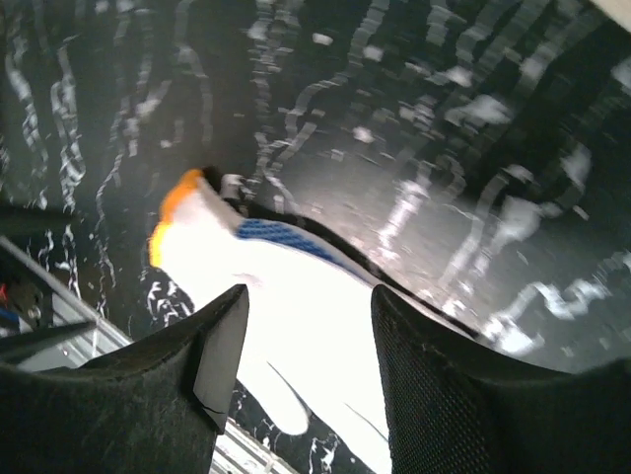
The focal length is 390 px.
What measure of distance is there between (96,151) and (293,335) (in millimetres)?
201

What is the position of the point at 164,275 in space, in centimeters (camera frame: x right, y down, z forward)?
(-11.7, 2.6, 29.7)

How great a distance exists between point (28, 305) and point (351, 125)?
1.354 feet

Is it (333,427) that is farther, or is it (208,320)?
(333,427)

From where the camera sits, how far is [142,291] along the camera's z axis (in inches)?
12.50

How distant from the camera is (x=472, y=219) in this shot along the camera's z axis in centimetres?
17.7

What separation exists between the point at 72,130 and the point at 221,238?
0.551ft

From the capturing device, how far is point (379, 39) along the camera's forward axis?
170mm

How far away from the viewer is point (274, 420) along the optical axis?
0.272 meters

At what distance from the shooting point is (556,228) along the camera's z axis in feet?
0.533

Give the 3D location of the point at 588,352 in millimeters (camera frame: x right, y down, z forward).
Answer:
(123, 50, 173)

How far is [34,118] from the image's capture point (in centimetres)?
30.9

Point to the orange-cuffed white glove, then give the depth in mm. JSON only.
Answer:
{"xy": [266, 267], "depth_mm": 221}

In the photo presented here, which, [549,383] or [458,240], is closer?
[549,383]

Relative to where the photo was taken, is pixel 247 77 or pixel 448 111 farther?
pixel 247 77

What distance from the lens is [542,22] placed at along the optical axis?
0.142 m

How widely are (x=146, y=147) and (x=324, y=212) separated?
0.450 feet

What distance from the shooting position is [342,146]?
195 mm
